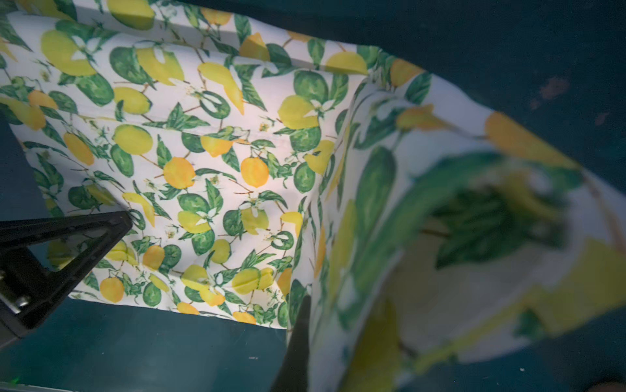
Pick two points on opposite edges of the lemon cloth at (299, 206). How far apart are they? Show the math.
Actual size ~ 23.8 cm
Endpoints: (271, 327), (338, 42)
Size in the image = sqrt((338 - 271)**2 + (327 - 42)**2) = 293 px
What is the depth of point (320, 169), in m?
0.15
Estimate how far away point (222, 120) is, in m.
0.14
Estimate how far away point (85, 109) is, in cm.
13.9
